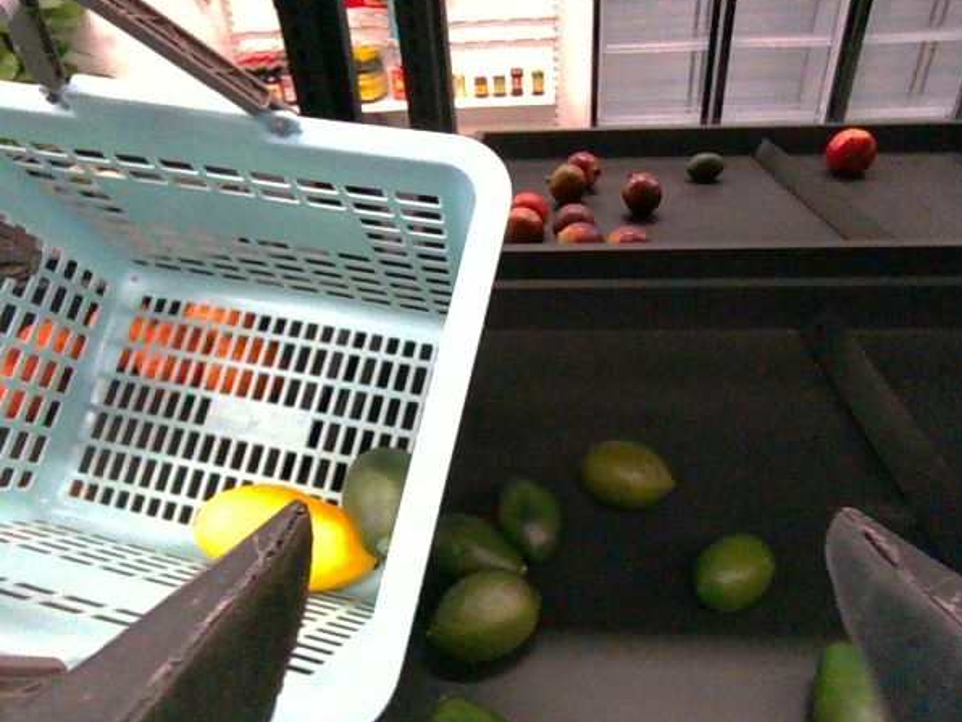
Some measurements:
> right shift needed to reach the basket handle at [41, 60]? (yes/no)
No
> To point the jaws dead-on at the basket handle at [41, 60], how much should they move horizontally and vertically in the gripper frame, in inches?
9.6 inches to the left and 2.0 inches up
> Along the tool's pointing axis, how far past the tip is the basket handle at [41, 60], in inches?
10.9 inches
